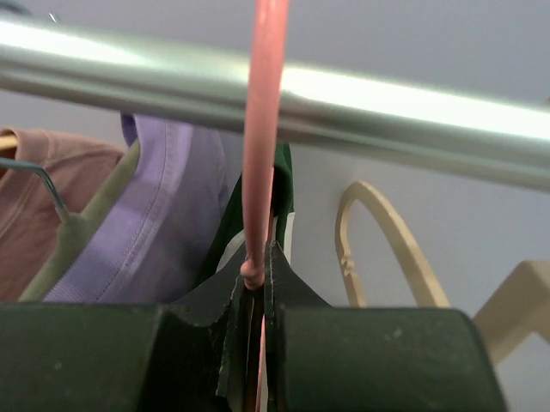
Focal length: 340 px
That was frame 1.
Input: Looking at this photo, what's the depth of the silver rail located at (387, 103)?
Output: 7.7 cm
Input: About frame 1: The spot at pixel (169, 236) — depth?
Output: 20.2 cm
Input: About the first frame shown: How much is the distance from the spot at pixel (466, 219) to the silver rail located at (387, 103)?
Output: 29.6 cm
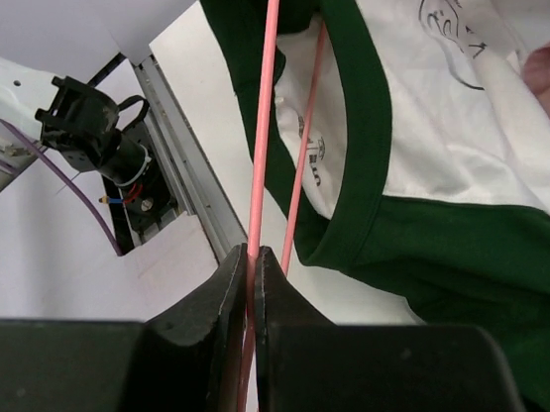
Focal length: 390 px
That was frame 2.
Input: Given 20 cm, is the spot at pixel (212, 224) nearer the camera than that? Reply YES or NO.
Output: NO
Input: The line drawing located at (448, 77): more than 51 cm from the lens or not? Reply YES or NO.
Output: NO
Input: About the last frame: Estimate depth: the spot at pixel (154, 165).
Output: 53.4 cm
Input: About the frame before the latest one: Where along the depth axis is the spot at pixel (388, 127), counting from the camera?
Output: 7.8 cm
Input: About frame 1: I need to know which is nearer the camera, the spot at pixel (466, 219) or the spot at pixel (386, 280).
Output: The spot at pixel (466, 219)
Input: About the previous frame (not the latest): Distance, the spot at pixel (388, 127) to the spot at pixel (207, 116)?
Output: 4.4 cm
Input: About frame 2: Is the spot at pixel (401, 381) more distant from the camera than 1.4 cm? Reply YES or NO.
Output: YES
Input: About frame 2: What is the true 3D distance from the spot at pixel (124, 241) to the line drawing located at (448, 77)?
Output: 42.1 cm
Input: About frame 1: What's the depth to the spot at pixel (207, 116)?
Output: 8.6 cm
